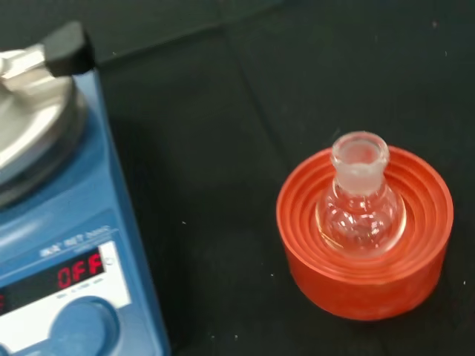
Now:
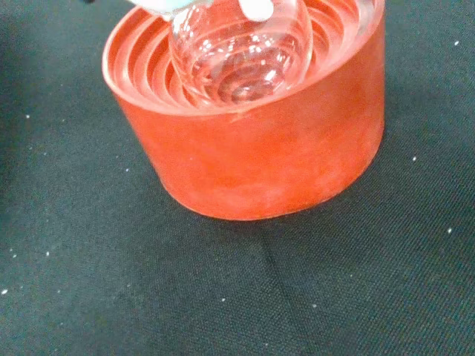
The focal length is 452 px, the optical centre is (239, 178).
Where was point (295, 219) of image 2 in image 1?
[394, 322]
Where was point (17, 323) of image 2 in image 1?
out of view
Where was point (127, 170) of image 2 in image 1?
[272, 275]
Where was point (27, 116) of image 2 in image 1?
[184, 222]
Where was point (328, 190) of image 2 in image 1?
[416, 303]
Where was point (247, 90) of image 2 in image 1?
[365, 242]
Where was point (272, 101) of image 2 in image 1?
[399, 279]
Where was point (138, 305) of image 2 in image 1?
out of view
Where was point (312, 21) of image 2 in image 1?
[402, 192]
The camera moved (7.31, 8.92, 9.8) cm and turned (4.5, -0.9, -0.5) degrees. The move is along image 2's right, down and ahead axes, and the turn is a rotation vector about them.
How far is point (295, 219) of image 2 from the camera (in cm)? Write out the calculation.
Same point in image 1: (394, 322)
Lens distortion: small
Corrected for the turn = (394, 322) rotated by (-4.5, 0.9, 0.5) degrees = (405, 365)
Parallax in y = 365 − 219 = 146 px
Pixels from centre = 365 − 178 = 187 px
Depth = (focal length × move down − pixels from centre × move ahead) ÷ parallax = (452 × 8.92 − 187 × 9.8) ÷ 146 = (4031.84 − 1832.6) ÷ 146 = 2199.24 ÷ 146 = 15.1 cm
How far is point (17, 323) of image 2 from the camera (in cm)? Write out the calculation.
Same point in image 1: out of view, so can't triangulate
Depth ≈ 15.2 cm
